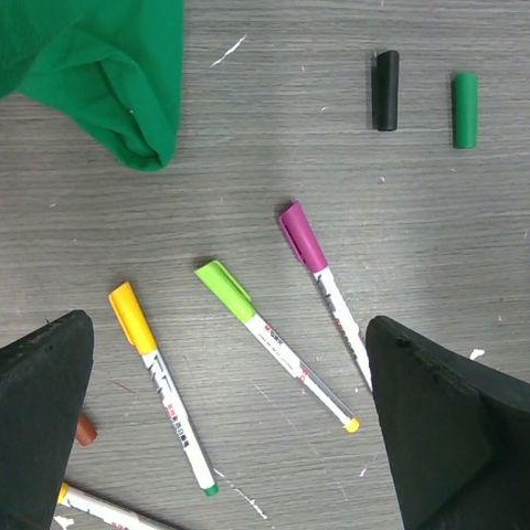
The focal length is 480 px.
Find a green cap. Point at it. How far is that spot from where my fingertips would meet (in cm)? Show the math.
Where the fingertips would meet: at (228, 325), depth ~ 14.9 cm
Green cap: at (211, 273), depth ~ 26.6 cm
Forward = object depth - fingertip depth = 26.6 - 14.9 = 11.7 cm
Right of the fingertips ~ -1.1 cm
Down from the fingertips ~ -1.5 cm
Total distance = sqrt(forward**2 + right**2 + down**2) = sqrt(11.7**2 + (-1.1)**2 + (-1.5)**2) = 11.8 cm
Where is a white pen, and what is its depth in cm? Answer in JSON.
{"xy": [293, 221], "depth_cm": 26.8}
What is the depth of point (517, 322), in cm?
30.8
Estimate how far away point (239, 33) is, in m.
0.258
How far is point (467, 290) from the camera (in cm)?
30.0
